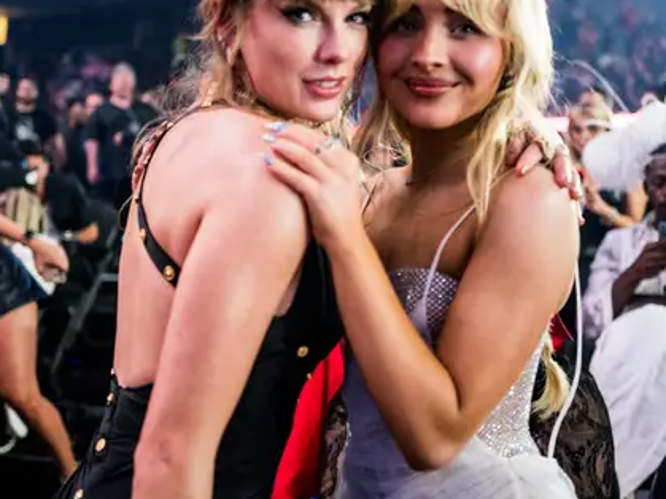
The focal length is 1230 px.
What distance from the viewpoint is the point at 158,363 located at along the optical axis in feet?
4.32

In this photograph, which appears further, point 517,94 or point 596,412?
point 596,412

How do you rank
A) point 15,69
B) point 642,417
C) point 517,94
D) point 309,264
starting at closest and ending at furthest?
1. point 309,264
2. point 517,94
3. point 642,417
4. point 15,69

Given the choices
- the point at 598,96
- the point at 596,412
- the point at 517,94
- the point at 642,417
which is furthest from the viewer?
the point at 598,96

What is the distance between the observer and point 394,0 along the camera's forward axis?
153cm

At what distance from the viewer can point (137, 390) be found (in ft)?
4.44

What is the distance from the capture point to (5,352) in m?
4.73

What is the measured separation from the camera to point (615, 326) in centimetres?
434

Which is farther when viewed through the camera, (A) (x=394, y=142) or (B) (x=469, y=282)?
(A) (x=394, y=142)

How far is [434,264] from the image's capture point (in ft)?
5.10

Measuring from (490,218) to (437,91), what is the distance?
0.60ft

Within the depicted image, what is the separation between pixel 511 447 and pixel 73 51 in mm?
14852

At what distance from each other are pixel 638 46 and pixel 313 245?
10202 mm

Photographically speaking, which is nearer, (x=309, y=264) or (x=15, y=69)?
(x=309, y=264)

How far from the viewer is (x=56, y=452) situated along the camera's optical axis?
477cm

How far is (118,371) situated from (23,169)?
4.29m

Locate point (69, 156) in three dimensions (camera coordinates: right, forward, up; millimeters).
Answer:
(-1977, 9230, 697)

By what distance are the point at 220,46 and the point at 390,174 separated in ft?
1.43

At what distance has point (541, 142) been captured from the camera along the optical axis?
1627 millimetres

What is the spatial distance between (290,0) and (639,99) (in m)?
9.17

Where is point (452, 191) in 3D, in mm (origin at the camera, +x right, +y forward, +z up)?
(161, 1656, 78)

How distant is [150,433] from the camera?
122cm

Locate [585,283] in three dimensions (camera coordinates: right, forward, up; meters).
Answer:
(1.09, 5.32, -0.15)
